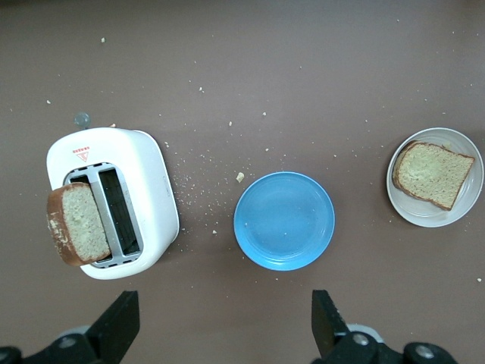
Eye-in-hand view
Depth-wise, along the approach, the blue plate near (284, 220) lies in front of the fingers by 42.3 cm.
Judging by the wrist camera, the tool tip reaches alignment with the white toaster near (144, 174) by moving up.
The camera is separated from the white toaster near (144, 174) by 42.9 cm.
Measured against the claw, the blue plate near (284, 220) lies right.
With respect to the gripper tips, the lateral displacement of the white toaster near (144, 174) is 13.7 cm left.
